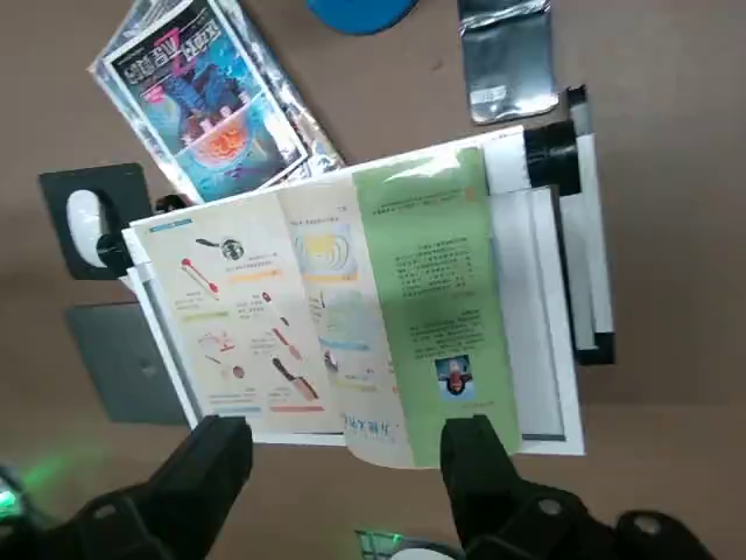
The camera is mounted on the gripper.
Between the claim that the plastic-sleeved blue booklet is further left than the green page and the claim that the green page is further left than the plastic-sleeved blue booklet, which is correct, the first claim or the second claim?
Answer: The first claim.
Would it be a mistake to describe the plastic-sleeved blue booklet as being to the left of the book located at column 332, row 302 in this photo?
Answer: No.
